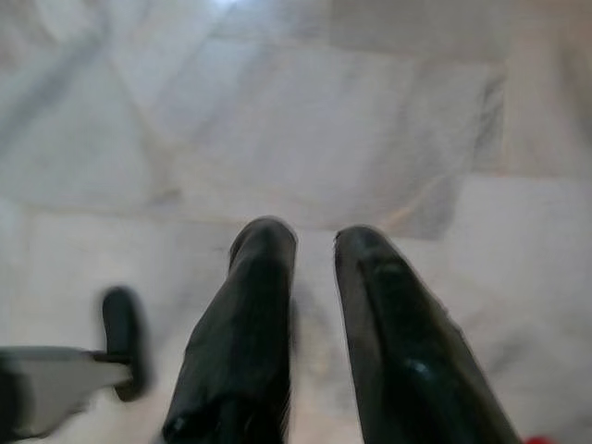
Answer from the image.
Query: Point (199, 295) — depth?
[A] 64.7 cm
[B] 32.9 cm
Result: A
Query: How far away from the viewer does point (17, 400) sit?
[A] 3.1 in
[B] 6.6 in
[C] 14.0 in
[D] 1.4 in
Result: C
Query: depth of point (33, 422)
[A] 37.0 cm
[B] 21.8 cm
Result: A
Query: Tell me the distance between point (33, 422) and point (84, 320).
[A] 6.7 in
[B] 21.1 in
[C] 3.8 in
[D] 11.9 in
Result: D
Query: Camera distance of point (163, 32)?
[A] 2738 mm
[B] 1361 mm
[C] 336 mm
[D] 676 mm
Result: D
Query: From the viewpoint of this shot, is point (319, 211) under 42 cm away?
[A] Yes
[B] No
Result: B
